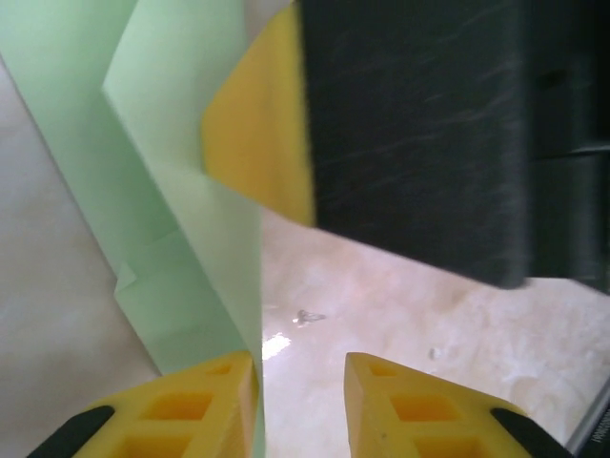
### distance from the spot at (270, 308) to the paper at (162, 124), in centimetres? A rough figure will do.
7 centimetres

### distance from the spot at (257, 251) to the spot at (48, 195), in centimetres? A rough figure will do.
6 centimetres

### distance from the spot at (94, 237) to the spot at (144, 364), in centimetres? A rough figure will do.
4 centimetres

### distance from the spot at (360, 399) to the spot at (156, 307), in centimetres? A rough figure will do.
6 centimetres

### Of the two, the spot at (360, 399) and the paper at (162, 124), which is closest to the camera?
the spot at (360, 399)

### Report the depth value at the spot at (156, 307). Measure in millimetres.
107 millimetres

